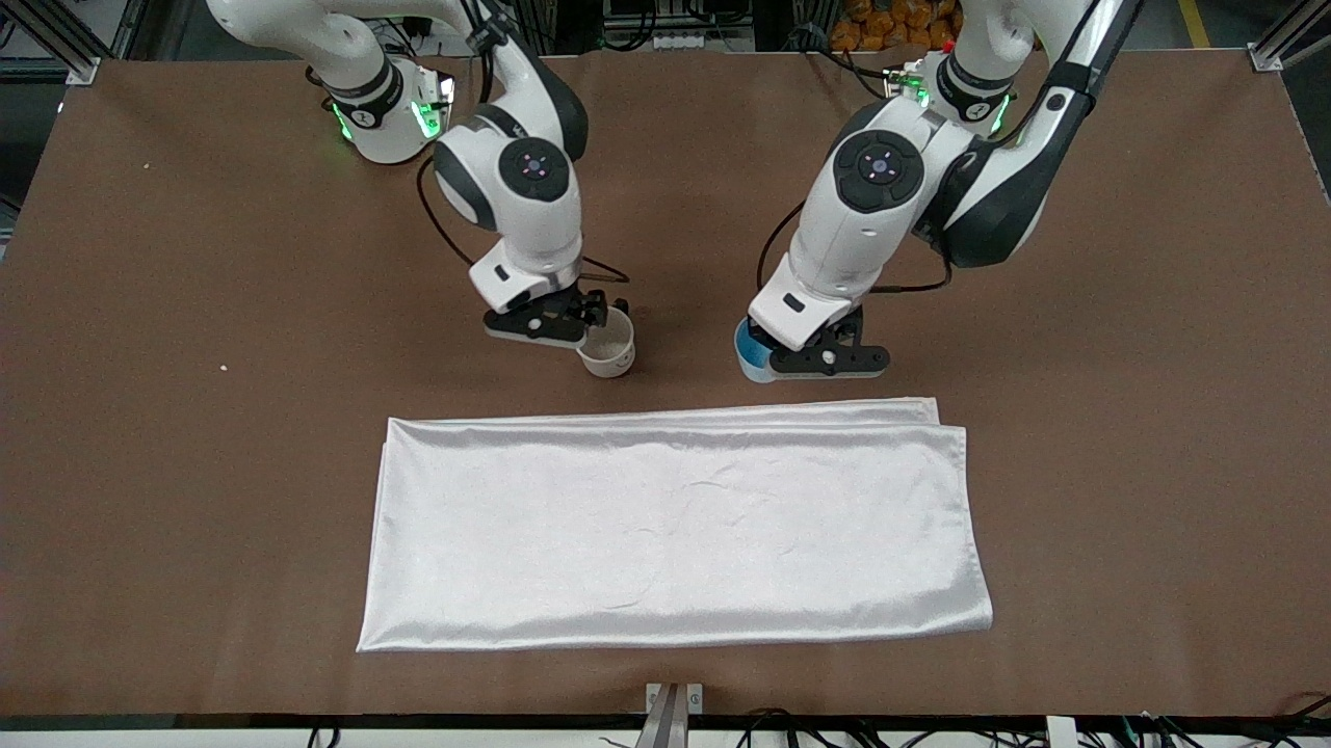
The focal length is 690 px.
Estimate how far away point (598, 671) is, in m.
0.965
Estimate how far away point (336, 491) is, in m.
1.075
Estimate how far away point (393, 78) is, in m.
1.167
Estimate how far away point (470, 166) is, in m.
0.685
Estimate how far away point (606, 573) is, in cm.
101.3
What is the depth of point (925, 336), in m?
1.136
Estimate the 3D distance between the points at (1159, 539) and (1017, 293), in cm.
43.2
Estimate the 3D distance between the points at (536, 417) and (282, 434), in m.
0.411
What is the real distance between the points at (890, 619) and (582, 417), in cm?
54.5
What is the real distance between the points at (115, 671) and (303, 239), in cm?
72.2
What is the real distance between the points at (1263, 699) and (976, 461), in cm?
47.5
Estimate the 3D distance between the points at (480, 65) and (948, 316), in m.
1.001
